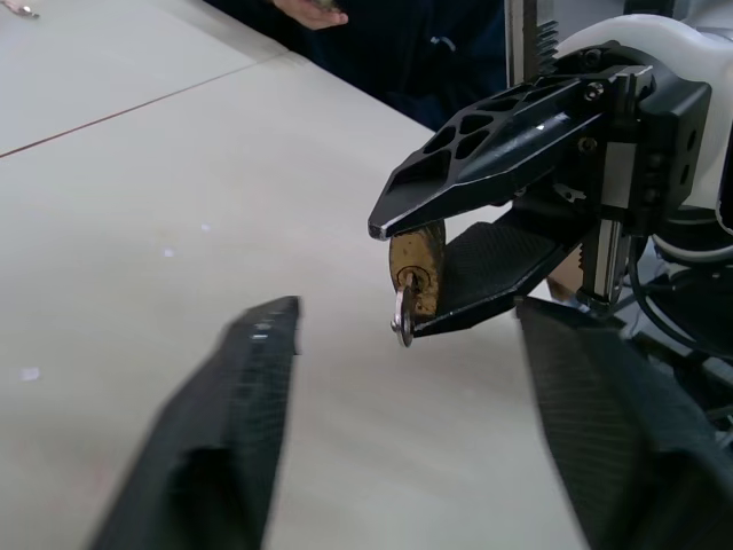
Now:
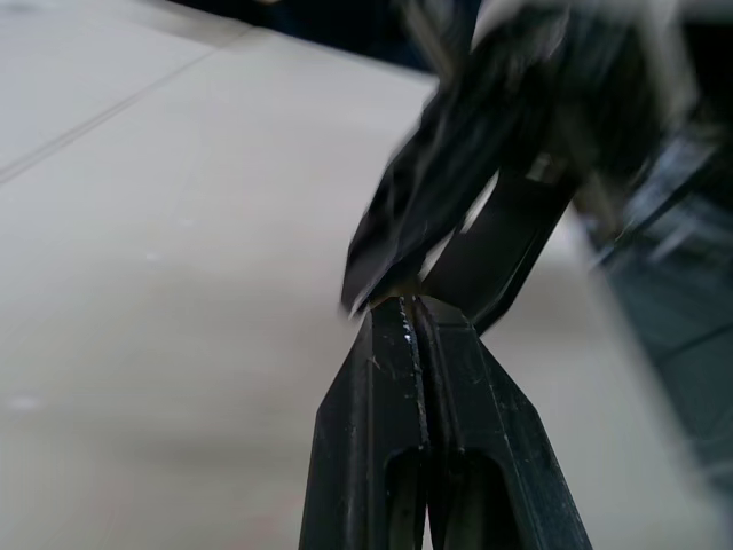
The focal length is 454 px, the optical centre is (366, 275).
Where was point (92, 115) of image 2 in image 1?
[137, 101]
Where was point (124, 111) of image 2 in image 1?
[166, 104]
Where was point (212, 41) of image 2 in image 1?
[254, 52]
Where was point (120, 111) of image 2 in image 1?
[163, 103]
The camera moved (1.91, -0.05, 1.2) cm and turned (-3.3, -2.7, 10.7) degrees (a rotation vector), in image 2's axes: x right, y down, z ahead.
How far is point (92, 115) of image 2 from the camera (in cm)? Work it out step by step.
In image 1: (137, 101)
Lens distortion: small
Without the rotation = (137, 101) rotated by (3.3, 2.7, -10.7) degrees = (128, 119)
Disparity in x = 128 - 92 = 36 px
Pixels from centre = 128 - 366 = -238 px
Depth = (focal length × move right - pixels from centre × move ahead) / disparity = (454 × 1.91 - (-238) × 1.2) / 36 = (867.14 - (-285.6)) / 36 = 1152.74 / 36 = 32.0 cm
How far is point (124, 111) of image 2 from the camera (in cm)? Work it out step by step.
In image 1: (166, 104)
Lens distortion: small
Without the rotation = (166, 104) rotated by (3.3, 2.7, -10.7) degrees = (157, 116)
Disparity in x = 157 - 124 = 33 px
Pixels from centre = 157 - 366 = -209 px
Depth = (focal length × move right - pixels from centre × move ahead) / disparity = (454 × 1.91 - (-209) × 1.2) / 33 = (867.14 - (-250.8)) / 33 = 1117.94 / 33 = 33.9 cm
